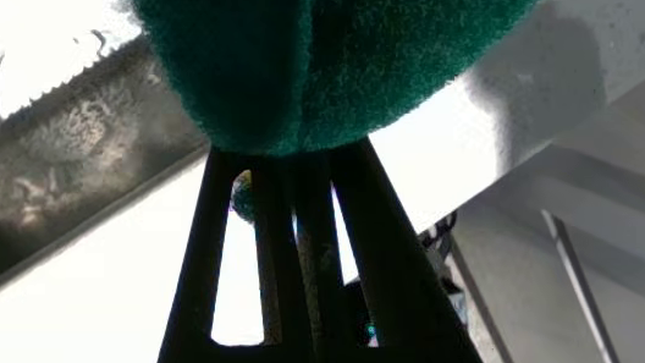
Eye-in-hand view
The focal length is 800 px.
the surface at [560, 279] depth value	104 cm
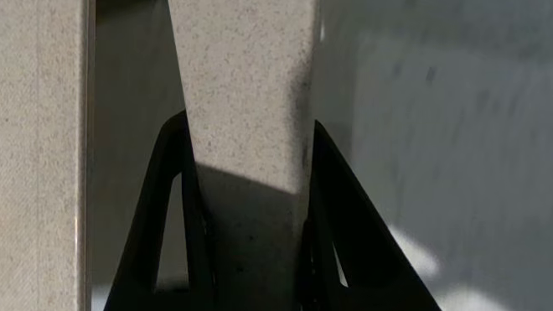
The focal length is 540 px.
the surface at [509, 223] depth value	15 cm
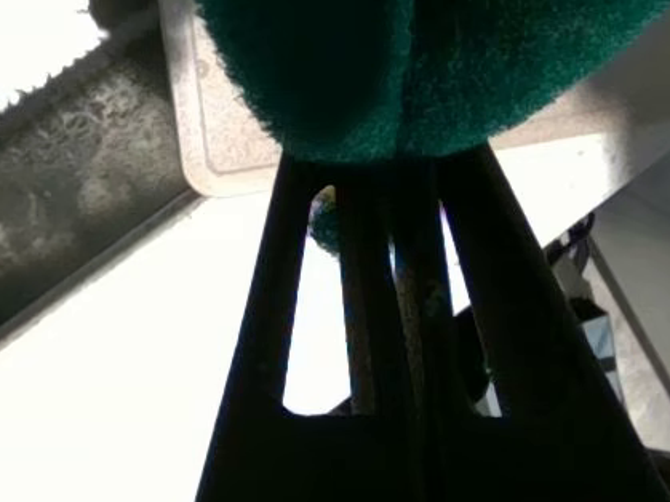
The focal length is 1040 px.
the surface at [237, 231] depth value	37 cm
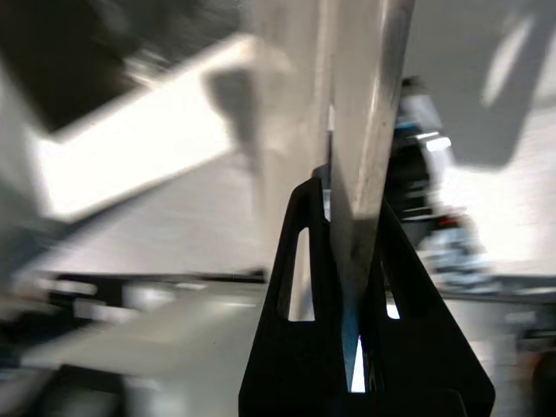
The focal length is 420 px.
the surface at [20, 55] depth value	60 cm
